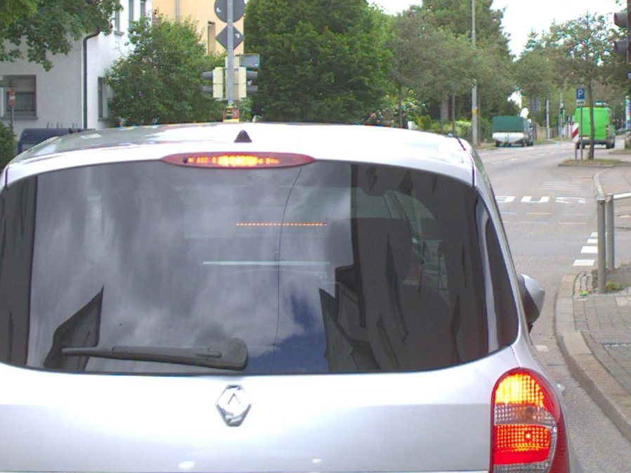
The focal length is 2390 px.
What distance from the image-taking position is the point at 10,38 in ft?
218

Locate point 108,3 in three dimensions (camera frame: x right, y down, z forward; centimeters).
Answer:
(-662, -737, 7645)

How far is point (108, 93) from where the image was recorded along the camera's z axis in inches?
3140

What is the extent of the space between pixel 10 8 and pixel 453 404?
195 feet

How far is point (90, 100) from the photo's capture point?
260ft

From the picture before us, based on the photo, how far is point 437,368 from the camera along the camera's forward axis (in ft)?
17.5

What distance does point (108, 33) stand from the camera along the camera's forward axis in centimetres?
7956

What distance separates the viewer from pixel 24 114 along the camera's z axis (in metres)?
79.7

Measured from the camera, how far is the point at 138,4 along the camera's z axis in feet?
249

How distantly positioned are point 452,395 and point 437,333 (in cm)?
14

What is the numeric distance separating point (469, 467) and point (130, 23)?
70.8 m

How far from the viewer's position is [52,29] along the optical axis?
69.5m

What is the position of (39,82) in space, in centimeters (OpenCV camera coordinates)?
(-852, -471, 7395)

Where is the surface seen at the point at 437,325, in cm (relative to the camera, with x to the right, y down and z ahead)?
(28, 20, 541)

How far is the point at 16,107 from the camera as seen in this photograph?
262 feet
